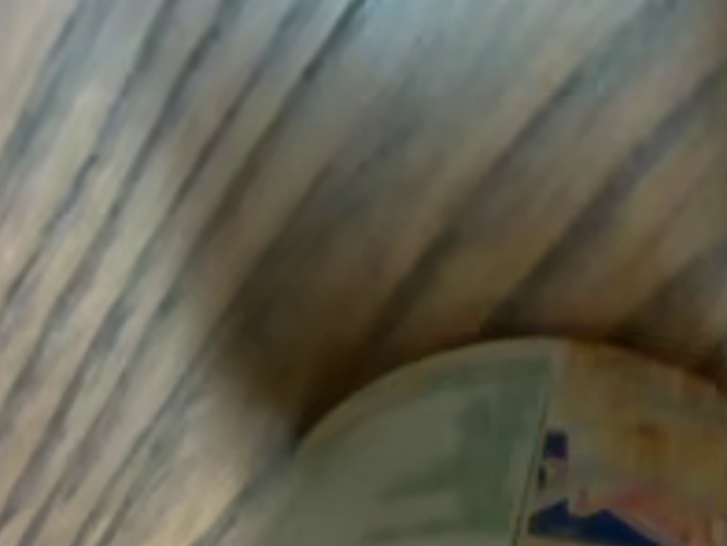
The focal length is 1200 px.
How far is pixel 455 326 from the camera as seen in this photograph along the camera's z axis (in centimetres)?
12.9

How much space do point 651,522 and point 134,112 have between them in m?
0.068

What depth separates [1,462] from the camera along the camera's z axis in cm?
15.0

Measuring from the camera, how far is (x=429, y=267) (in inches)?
5.02

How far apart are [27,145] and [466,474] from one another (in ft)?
0.200

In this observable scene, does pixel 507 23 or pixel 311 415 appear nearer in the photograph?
pixel 507 23

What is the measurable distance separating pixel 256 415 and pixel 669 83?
5.9 cm

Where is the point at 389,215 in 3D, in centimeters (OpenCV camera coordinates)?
(0.3, -0.6, 12.7)

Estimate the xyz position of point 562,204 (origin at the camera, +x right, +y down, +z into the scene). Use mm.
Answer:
(20, -7, 122)

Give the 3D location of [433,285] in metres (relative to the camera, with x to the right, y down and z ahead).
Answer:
(0.008, 0.001, 0.128)

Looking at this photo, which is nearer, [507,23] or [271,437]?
[507,23]

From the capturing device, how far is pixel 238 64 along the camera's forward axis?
12.5 centimetres

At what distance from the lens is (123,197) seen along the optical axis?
133 mm

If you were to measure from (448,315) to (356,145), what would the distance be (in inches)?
0.79

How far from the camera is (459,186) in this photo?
12.4cm

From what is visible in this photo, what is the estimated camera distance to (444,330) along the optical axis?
0.425ft

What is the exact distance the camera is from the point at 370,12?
0.393 feet

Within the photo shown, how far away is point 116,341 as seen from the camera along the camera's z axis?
0.460 feet

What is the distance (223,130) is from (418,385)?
32 millimetres

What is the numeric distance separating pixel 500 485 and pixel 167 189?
52 mm
